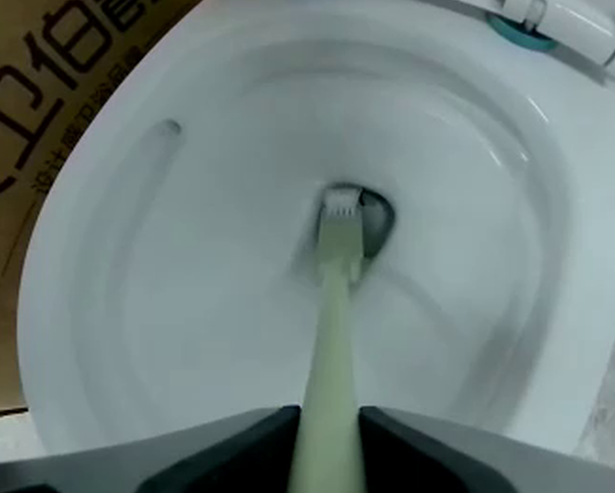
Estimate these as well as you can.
Give the pixel coordinates of the toilet bowl. <104, 276>
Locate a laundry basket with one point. not in this picture
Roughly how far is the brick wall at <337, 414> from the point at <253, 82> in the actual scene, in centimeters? brick wall not visible
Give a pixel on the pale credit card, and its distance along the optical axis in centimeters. can't see any pale credit card
